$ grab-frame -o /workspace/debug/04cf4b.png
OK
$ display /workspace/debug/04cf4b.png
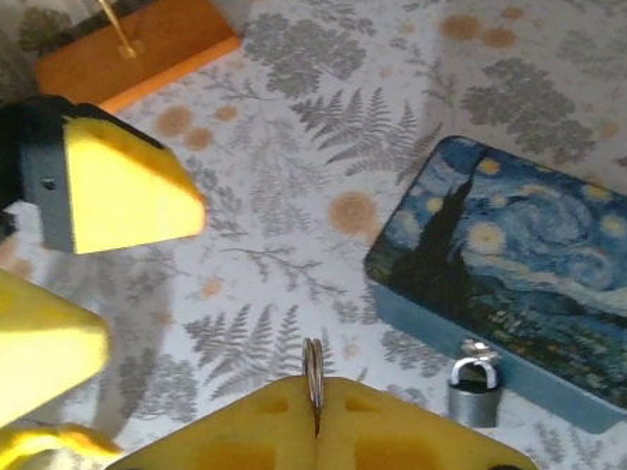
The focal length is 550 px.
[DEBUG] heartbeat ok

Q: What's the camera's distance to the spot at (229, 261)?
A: 46.0cm.
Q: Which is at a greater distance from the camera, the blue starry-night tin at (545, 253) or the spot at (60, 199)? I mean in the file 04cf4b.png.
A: The blue starry-night tin at (545, 253).
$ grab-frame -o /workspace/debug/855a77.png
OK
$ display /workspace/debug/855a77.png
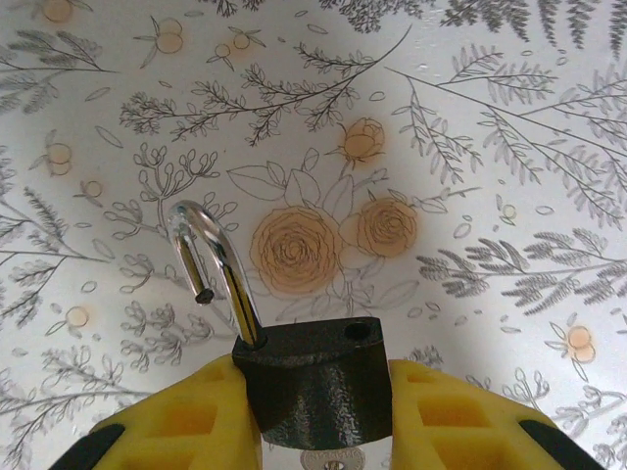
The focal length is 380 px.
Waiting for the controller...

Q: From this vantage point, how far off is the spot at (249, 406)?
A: 7.7cm.
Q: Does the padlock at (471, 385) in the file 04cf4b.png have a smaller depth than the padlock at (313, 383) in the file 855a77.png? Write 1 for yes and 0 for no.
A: 0
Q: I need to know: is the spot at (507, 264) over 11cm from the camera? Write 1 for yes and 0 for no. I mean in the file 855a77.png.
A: 1
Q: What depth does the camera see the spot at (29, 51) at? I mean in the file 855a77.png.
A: 15.8cm.
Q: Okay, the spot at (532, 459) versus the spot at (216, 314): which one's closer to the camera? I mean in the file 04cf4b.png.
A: The spot at (532, 459).
